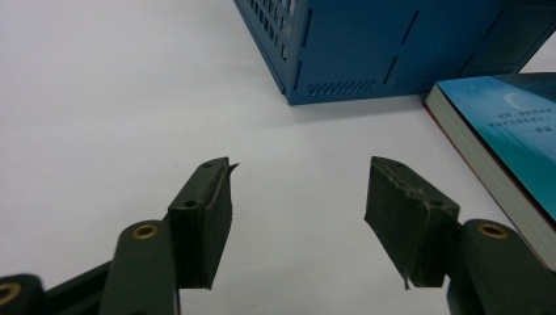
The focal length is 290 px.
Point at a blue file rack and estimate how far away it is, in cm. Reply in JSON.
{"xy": [348, 49], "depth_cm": 20.9}
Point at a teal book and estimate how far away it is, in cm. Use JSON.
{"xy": [493, 112], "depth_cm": 21.5}
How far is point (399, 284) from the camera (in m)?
0.149
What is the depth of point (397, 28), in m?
0.208
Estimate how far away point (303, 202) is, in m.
0.176
